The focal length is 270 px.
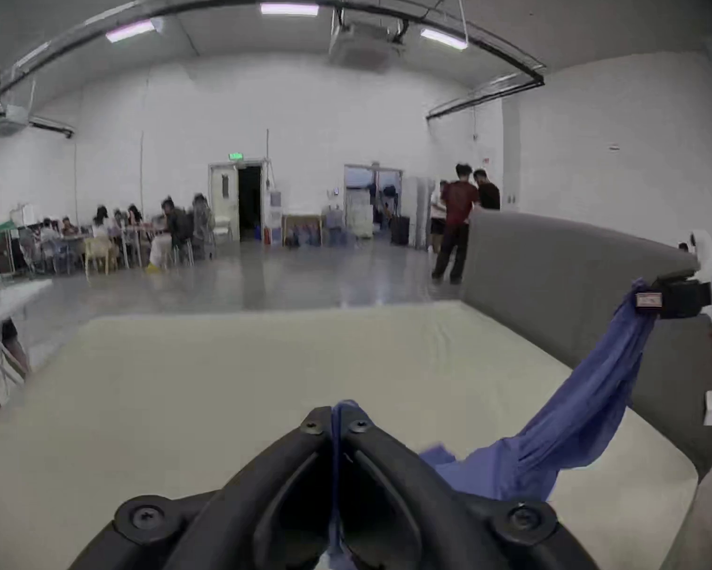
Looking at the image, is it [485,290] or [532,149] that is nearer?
[485,290]

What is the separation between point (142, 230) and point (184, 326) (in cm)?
423.5

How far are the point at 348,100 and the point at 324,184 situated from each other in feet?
8.110

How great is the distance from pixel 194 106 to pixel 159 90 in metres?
1.243

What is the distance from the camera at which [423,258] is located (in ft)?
18.453

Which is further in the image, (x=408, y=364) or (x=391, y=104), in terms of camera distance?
(x=391, y=104)

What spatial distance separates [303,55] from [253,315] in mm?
7588

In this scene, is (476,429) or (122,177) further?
(122,177)

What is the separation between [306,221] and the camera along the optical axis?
249.13 inches

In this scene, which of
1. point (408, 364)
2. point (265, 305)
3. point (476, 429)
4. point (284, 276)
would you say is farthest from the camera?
point (284, 276)

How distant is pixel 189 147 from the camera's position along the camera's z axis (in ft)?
17.383

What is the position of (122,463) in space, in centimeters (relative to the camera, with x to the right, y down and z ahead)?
(-48.1, 37.8, 32.7)

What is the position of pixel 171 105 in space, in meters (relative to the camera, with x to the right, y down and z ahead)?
(-4.595, -4.720, 4.758)

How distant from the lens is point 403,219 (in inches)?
264.90

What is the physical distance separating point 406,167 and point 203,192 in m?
5.523

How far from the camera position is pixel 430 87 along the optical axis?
652.2 centimetres

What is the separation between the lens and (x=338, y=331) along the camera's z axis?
3.446 ft

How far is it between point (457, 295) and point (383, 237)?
4.945 meters

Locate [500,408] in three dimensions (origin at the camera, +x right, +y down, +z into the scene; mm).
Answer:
(403, 333, 625)

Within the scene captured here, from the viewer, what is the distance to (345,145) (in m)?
6.490

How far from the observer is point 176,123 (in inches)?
195.73

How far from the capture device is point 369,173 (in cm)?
712.1

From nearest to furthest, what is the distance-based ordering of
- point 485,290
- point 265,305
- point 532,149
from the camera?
point 485,290, point 265,305, point 532,149
